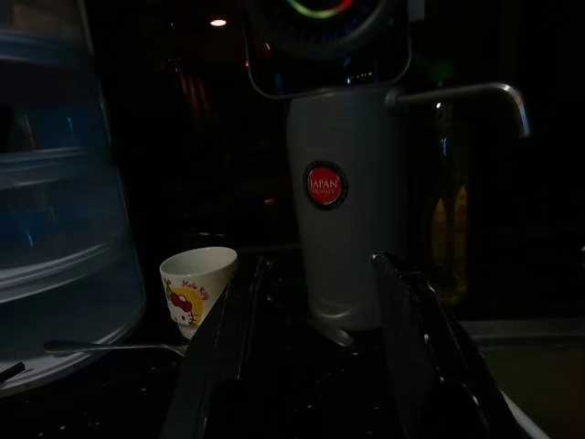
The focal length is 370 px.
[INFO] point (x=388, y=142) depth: 33.9 centimetres
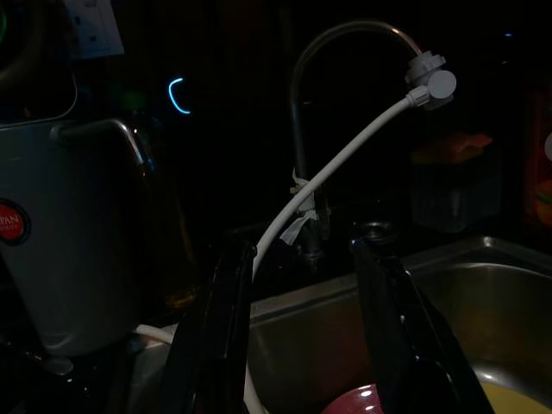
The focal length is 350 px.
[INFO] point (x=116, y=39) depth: 42.8 centimetres
